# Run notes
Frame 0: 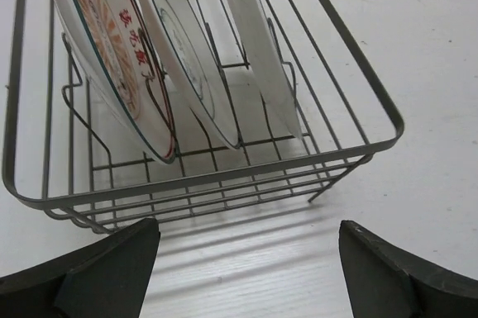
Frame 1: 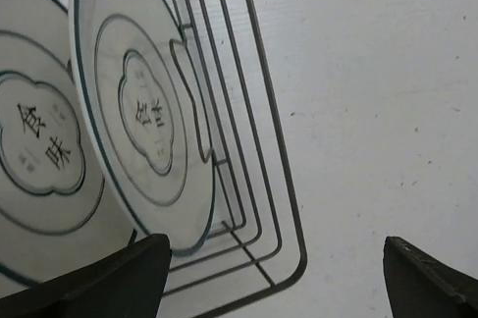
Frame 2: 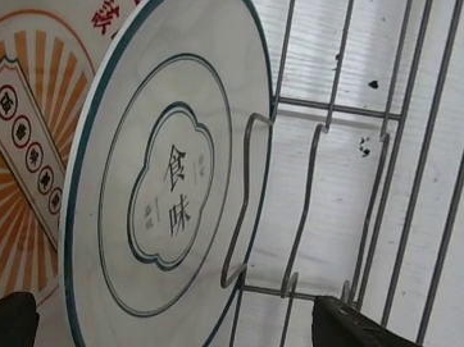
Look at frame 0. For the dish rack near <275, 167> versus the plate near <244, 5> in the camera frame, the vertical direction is down.
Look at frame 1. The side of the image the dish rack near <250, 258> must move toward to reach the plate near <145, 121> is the left.
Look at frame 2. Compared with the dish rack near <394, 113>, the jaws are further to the left in the image.
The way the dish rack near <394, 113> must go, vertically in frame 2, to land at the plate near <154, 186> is down.
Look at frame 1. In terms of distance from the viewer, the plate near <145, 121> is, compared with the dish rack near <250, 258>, closer.
